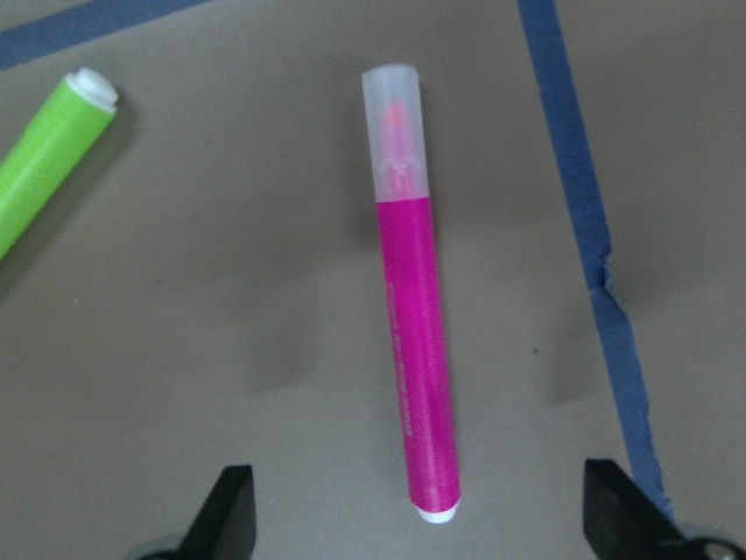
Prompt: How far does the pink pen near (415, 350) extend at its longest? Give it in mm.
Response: 132

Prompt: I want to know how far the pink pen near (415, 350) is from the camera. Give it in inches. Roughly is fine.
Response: 6

